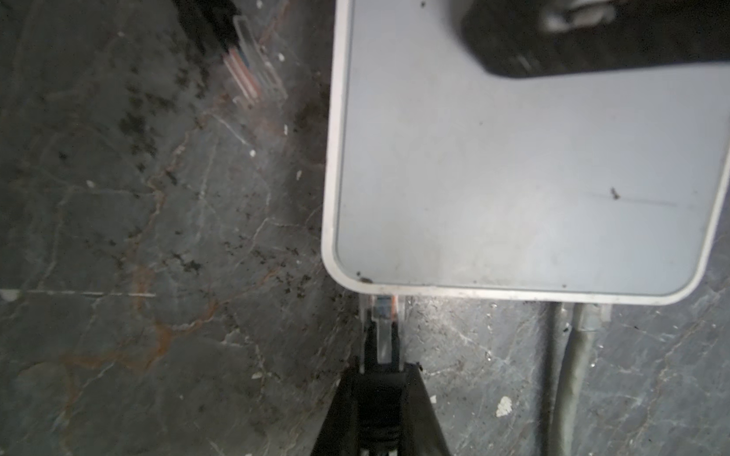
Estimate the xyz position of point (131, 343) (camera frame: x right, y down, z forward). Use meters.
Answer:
(-0.068, 0.031, 0.090)

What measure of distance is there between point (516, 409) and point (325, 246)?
9.4 cm

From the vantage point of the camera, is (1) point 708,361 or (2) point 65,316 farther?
(1) point 708,361

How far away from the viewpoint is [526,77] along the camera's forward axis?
6.0 cm

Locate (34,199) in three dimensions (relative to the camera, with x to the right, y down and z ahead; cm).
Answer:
(-8.5, -0.7, 8.1)

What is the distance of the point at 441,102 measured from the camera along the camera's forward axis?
2.61 inches

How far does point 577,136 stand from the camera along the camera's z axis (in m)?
0.07

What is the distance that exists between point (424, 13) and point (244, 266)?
0.251 ft

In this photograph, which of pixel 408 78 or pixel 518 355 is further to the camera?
pixel 518 355

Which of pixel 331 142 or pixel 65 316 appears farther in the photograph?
pixel 65 316

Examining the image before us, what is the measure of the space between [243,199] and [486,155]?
66mm

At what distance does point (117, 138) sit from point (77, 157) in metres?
0.01

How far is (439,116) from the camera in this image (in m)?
0.07

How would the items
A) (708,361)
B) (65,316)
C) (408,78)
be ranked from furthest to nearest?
(708,361) → (65,316) → (408,78)

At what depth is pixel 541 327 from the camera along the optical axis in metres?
0.10

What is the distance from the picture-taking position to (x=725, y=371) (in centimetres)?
11.2

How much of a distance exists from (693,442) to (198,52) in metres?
0.22

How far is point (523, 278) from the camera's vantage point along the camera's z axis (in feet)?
0.25

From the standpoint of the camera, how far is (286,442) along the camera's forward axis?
10.1 cm

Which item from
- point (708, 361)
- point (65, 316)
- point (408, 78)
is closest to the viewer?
point (408, 78)

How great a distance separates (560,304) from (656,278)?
0.03 meters

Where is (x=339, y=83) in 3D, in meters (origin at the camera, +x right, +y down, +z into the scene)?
(-0.005, -0.030, 0.064)

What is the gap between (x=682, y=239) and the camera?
7.6 centimetres
